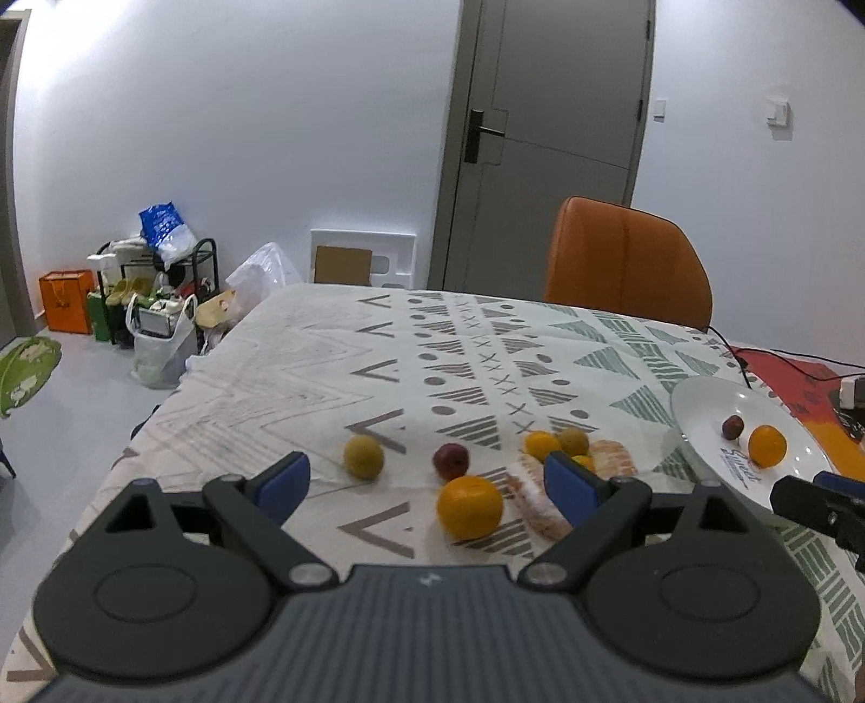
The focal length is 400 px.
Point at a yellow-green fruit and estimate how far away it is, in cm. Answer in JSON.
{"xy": [361, 455], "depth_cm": 24.7}
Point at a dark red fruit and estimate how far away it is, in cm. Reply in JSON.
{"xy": [452, 457], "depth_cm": 25.4}
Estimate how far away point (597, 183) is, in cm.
157.3
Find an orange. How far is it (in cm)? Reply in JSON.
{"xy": [470, 506], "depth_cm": 20.7}
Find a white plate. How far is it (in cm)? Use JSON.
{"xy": [704, 401], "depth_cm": 33.9}
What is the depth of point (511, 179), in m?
1.566
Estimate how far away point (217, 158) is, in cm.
143.2
